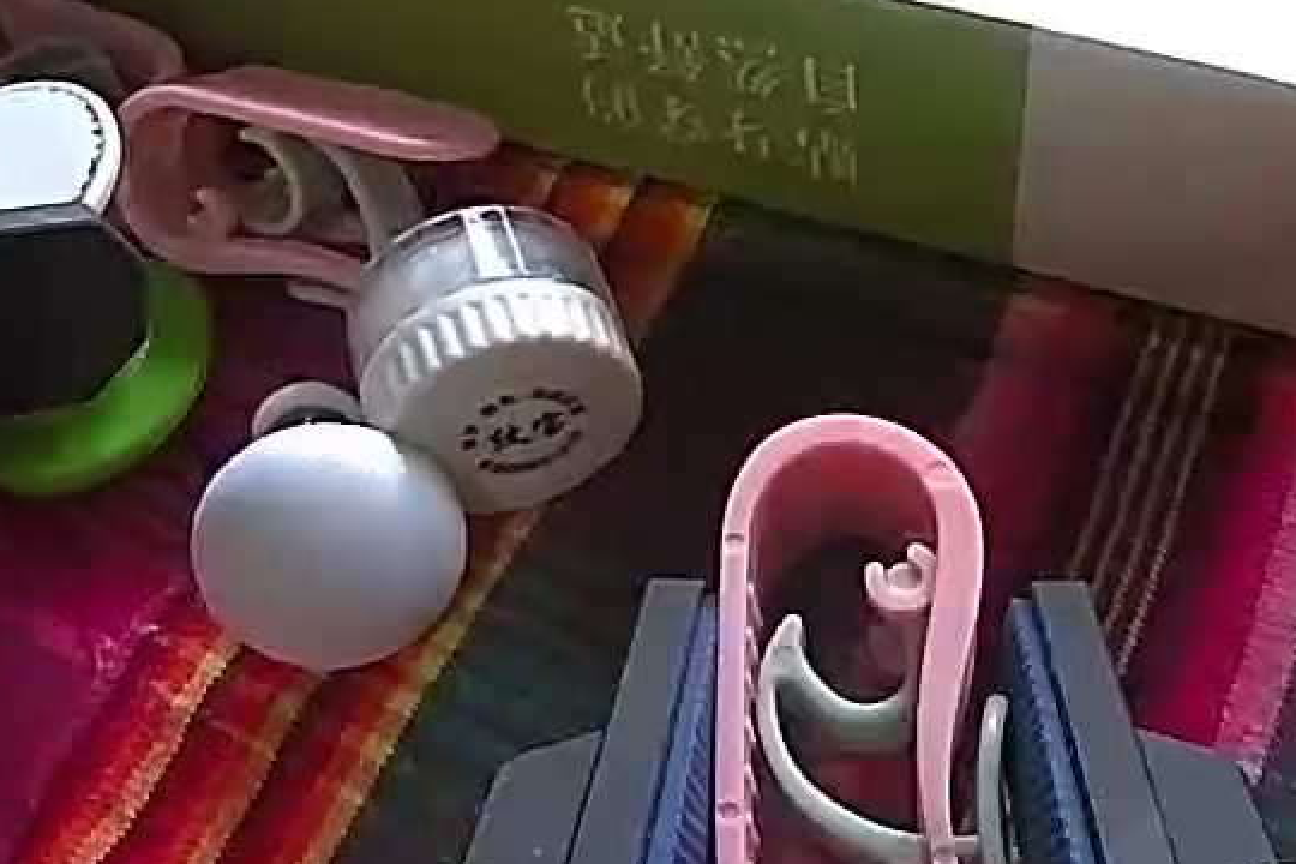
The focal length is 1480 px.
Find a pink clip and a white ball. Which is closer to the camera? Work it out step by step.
Pink clip: at (186, 202), depth: about 16.5 cm
White ball: at (332, 538), depth: about 12.3 cm
Depths: 12.3 < 16.5
Closer: white ball
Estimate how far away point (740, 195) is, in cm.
17.0
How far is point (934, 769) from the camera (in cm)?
10.6
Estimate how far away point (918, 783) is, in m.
0.107
